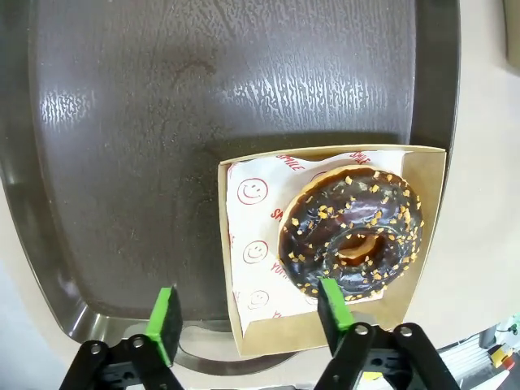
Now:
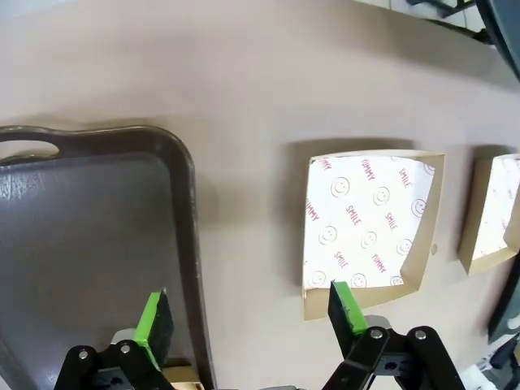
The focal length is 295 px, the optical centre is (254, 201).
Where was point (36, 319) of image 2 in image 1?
[159, 41]
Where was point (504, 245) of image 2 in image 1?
out of view
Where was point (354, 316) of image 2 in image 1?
on the gripper
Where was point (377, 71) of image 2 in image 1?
out of view
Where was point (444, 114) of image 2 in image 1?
out of view
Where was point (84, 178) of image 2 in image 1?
out of view
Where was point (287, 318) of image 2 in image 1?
[495, 96]
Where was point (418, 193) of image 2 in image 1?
out of view
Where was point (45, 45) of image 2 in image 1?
out of view
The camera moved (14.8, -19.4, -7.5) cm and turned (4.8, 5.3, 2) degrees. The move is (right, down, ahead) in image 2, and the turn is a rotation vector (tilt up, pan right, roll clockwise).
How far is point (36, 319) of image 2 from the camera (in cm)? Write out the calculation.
In image 1: (159, 41)
Lens distortion: too large to triangulate
Depth ≈ 22.0 cm
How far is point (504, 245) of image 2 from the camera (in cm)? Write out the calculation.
In image 1: out of view, so can't triangulate
Depth ≈ 31.5 cm
